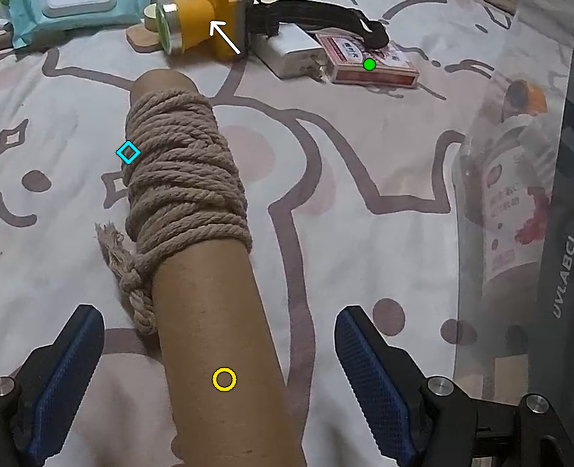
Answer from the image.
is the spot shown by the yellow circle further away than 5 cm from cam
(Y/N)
Y
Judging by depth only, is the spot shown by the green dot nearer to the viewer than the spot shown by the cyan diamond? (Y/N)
N
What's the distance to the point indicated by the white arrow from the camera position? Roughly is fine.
I'd say 26 cm.
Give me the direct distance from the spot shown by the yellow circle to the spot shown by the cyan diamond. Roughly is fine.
roughly 10 cm
